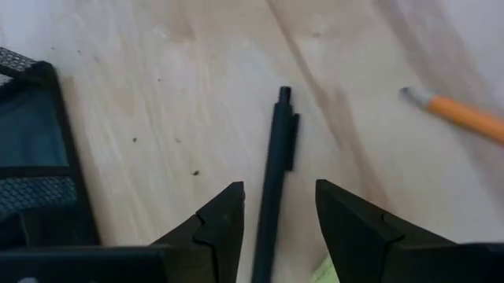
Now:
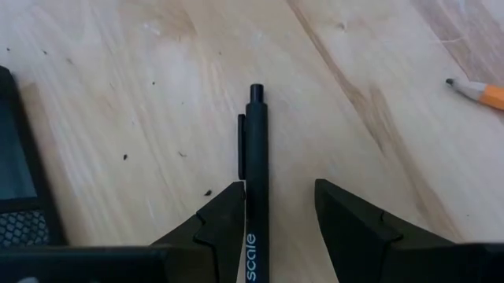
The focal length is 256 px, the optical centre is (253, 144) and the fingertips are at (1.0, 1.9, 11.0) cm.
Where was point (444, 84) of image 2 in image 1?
[400, 92]
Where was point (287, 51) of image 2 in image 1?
[269, 56]
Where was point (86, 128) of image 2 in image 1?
[107, 115]
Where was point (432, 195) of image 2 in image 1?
[378, 186]
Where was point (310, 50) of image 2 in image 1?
[288, 56]
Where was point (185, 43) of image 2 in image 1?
[186, 47]
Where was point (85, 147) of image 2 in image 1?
[105, 131]
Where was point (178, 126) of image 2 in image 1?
[176, 116]
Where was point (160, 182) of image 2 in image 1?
[160, 163]
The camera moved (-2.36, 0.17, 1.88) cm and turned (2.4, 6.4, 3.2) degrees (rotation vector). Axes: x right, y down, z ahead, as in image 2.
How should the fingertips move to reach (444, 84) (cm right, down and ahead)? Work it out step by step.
In image 1: (400, 92)
Lens distortion: small
With the camera's turn undone = (400, 92) rotated by (-2.4, -6.4, -3.2) degrees = (361, 99)
Disparity in x = 361 - 444 = -83 px
Pixels from centre = 361 - 253 = 108 px
Depth = (focal length × move right - pixels from centre × move ahead) / disparity = (256 × (-2.36) - 108 × 1.88) / (-83) = (-604.16 - 203.04) / (-83) = -807.2 / (-83) = 9.7 cm
Right of the camera = (x - centre x) × depth / focal length = (444 - 253) × 9.7 / 256 = 7.2 cm
Down from the camera = (y - centre y) × depth / focal length = (84 - 144) × 9.7 / 256 = -2.3 cm
Offset = (right, down, depth) - fingertips = (7.2, -2.3, 9.7) - (1.0, 1.9, 11.0) = (6.2, -4.2, -1.3) cm
Between the fingers? no
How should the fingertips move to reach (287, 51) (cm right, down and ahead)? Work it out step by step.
In image 1: (269, 56)
Lens distortion: small
With the camera's turn undone = (269, 56) rotated by (-2.4, -6.4, -3.2) degrees = (236, 68)
Disparity in x = 236 - 287 = -51 px
Pixels from centre = 236 - 253 = -17 px
Depth = (focal length × move right - pixels from centre × move ahead) / disparity = (256 × (-2.36) - (-17) × 1.88) / (-51) = (-604.16 - (-31.96)) / (-51) = -572.2 / (-51) = 11.2 cm
Right of the camera = (x - centre x) × depth / focal length = (287 - 253) × 11.2 / 256 = 1.5 cm
Down from the camera = (y - centre y) × depth / focal length = (51 - 144) × 11.2 / 256 = -4.1 cm
Offset = (right, down, depth) - fingertips = (1.5, -4.1, 11.2) - (1.0, 1.9, 11.0) = (0.5, -6.0, 0.2) cm
Between the fingers? no
